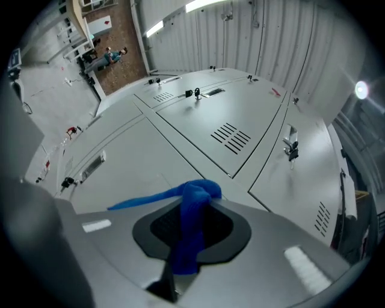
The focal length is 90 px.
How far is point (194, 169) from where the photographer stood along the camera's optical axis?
0.457 feet

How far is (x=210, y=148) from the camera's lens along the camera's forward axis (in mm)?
159

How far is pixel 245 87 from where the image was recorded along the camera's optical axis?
0.32m

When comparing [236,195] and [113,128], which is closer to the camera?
[236,195]

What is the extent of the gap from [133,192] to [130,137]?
0.13 meters

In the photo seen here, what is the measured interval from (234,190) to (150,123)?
0.755 feet

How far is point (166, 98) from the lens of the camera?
0.918ft

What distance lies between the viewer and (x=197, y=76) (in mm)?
436

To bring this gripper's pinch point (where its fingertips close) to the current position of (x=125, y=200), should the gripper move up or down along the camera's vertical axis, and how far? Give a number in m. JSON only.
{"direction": "down", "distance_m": 0.024}

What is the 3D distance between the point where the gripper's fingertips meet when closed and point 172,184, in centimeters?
3.3

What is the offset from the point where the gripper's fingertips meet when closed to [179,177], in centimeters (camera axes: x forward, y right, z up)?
(2.7, -1.5, 1.6)

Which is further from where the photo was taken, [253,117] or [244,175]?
[253,117]

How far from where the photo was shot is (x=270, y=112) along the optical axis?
22.0 cm

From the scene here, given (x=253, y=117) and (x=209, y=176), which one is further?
(x=253, y=117)

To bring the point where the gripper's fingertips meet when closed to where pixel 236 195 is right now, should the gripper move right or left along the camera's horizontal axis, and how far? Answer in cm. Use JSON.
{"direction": "right", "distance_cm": 6.6}

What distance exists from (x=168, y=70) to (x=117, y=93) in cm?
196.2

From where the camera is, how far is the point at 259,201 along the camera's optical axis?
0.10m

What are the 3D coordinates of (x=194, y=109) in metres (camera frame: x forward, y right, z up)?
(0.229, 0.002, 0.114)

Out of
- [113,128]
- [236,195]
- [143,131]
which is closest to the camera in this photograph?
[236,195]

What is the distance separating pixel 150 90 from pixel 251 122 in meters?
0.43

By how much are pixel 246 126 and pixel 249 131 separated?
0.02 m

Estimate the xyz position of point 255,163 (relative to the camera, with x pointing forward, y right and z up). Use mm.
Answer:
(136, 103, -19)

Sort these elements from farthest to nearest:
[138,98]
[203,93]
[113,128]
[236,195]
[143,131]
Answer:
[138,98]
[203,93]
[113,128]
[143,131]
[236,195]

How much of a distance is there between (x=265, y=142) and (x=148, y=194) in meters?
0.23

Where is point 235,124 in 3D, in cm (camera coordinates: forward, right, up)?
(19.1, 9.4, 6.4)

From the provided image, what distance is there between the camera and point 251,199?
4.24 inches

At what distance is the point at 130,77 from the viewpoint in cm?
259.4
